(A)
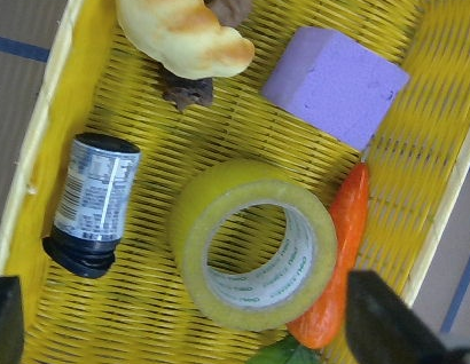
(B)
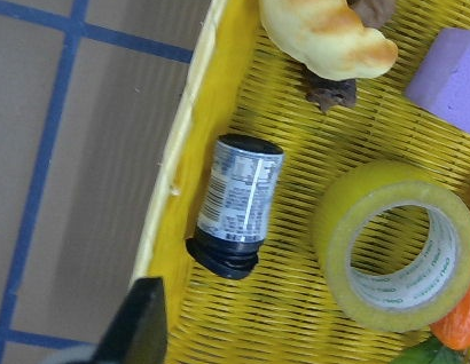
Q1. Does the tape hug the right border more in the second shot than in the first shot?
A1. Yes

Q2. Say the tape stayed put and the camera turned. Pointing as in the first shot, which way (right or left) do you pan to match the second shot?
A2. Left

